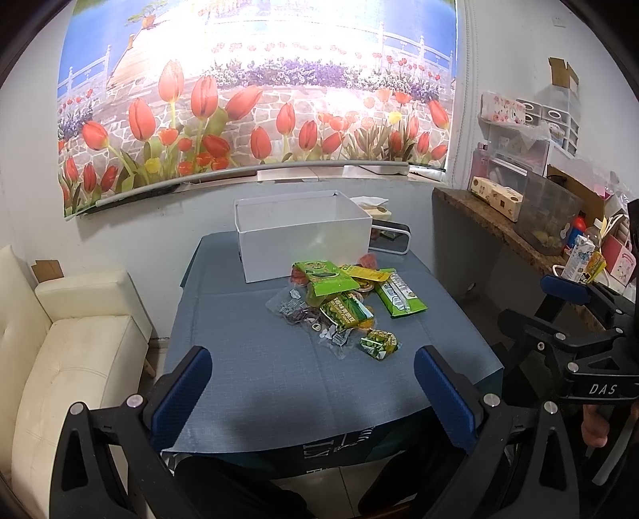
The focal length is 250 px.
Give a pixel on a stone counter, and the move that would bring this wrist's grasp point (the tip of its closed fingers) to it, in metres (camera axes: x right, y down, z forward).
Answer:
(515, 236), offset (0.583, -0.151, 0.400)

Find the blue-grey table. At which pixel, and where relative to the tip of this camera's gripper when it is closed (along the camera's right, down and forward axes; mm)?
(260, 379), offset (-80, 117, 203)

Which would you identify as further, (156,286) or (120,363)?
(156,286)

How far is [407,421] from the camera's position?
31.3 cm

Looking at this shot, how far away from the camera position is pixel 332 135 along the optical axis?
674 mm

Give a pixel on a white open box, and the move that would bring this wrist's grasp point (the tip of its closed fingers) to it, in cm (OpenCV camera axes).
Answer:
[303, 243], offset (-2.3, -10.1, 36.6)

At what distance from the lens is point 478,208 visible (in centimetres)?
68.0

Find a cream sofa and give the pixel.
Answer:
[67, 351]

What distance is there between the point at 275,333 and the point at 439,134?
934mm

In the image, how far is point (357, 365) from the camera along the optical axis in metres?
0.357

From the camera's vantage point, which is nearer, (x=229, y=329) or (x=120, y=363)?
(x=229, y=329)

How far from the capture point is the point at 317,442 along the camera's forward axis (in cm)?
27.0

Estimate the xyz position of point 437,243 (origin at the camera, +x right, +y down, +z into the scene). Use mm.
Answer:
(561, -150, 1018)

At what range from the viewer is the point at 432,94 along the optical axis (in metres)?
0.646

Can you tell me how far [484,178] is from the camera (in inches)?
31.32

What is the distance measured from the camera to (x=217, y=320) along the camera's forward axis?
419mm

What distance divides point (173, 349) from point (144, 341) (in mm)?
694

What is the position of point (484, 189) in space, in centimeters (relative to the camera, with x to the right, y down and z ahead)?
(64.8, -33.0, 73.1)

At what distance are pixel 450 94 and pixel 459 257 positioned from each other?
79.5 cm

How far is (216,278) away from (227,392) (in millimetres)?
282

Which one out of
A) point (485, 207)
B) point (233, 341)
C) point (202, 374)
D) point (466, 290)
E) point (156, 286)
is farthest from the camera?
point (466, 290)
